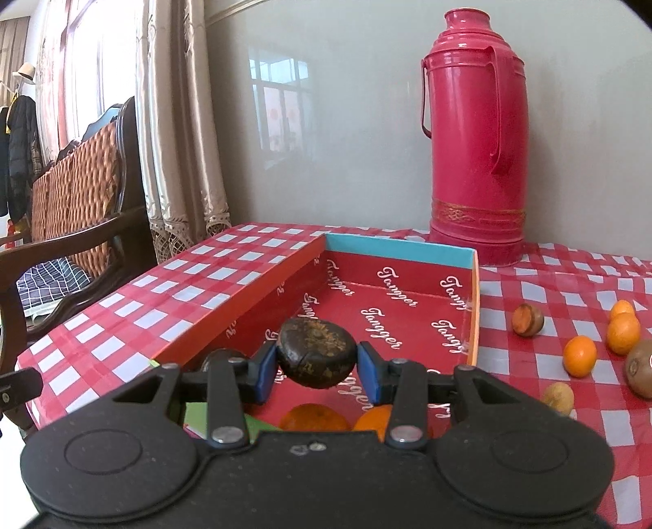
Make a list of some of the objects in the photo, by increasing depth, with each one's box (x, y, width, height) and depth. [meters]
- brown kiwi: [541, 382, 33, 34]; 0.132 m
- brown kiwi: [512, 303, 32, 34]; 0.211 m
- pink thermos flask: [421, 9, 107, 257]; 0.285 m
- red cardboard box: [203, 234, 276, 191]; 0.292 m
- beige curtain: [136, 0, 95, 262]; 0.612 m
- wooden bench: [0, 98, 156, 276]; 0.720 m

